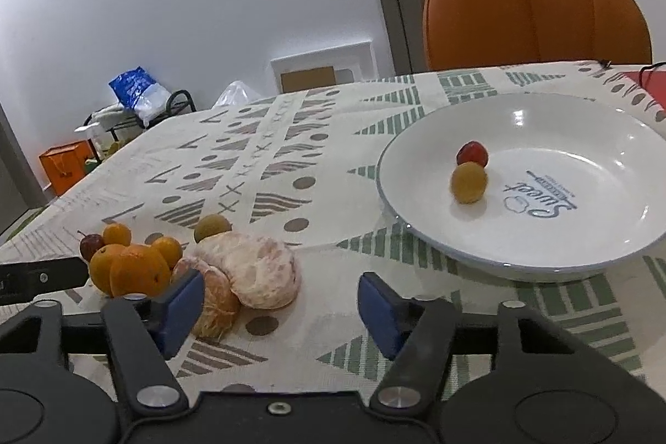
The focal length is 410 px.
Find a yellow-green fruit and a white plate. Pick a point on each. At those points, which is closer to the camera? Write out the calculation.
Yellow-green fruit: pixel (211, 225), depth ≈ 29.4 cm
White plate: pixel (587, 187), depth ≈ 21.9 cm
Compare the depths: 21.9 < 29.4
Answer: white plate
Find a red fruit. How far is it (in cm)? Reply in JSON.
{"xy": [471, 152], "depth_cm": 26.4}
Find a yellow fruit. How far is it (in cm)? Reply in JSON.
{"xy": [116, 232], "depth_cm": 32.6}
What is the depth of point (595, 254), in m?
0.171
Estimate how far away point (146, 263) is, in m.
0.248
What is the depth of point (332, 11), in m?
1.616
